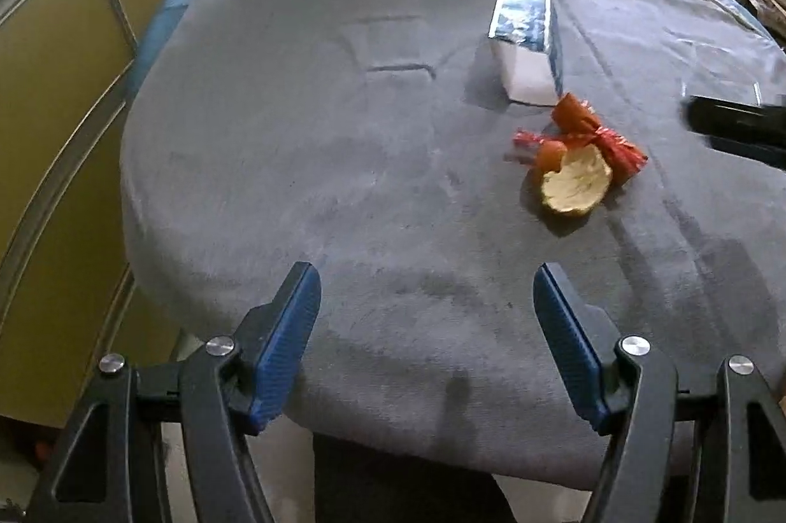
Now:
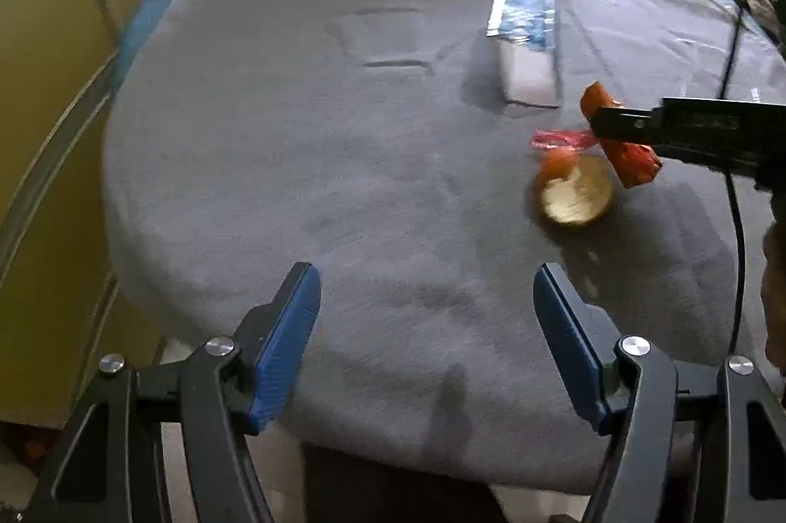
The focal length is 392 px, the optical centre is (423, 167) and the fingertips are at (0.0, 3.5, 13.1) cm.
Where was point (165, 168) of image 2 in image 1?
[178, 169]
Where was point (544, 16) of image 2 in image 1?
[541, 18]
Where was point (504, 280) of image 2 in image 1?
[505, 270]
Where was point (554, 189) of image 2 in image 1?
[553, 181]
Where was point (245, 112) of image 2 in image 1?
[255, 116]
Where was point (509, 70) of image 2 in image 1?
[510, 72]
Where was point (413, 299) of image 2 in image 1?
[415, 288]
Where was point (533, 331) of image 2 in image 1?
[533, 323]
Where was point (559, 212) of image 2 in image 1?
[558, 203]
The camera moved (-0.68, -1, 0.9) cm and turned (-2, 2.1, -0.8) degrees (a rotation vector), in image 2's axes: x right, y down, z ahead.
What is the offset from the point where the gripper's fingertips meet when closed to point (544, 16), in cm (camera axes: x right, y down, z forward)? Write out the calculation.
In image 1: (541, 18)
Lens distortion: large, but it has little effect on this depth
Without the rotation = (541, 18) rotated by (2, -2.1, 0.8) degrees = (529, 5)
Shift in x = 529 - 544 = -15 px
Pixels from centre = 529 - 423 = 106 px
Depth = (focal length · move right - pixels from centre · move ahead) / shift = (392 · (-0.68) - 106 · 0.9) / (-15) = (-266.56 - 95.4) / (-15) = -361.96 / (-15) = 24.1 cm
Right of the camera ≈ 8.2 cm
Down from the camera ≈ -10.2 cm
From the fingertips = (right, down, depth) - fingertips = (8.2, -10.2, 24.1) - (0.0, 3.5, 13.1) = (8.2, -13.7, 11.0) cm
Between the fingers? no
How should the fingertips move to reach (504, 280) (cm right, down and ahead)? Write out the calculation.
In image 1: (505, 270)
Lens distortion: small
Without the rotation = (505, 270) rotated by (2, -2.1, 0.8) degrees = (488, 256)
Shift in y = 256 - 280 = -24 px
Pixels from centre = 256 - 167 = 89 px
Depth = (focal length · move down - pixels from centre · move ahead) / shift = (392 · (-1) - 89 · 0.9) / (-24) = (-392 - 80.1) / (-24) = -472.1 / (-24) = 19.7 cm
Right of the camera ≈ 4.3 cm
Down from the camera ≈ 5.9 cm
From the fingertips = (right, down, depth) - fingertips = (4.3, 5.9, 19.7) - (0.0, 3.5, 13.1) = (4.3, 2.4, 6.6) cm
Between the fingers? no
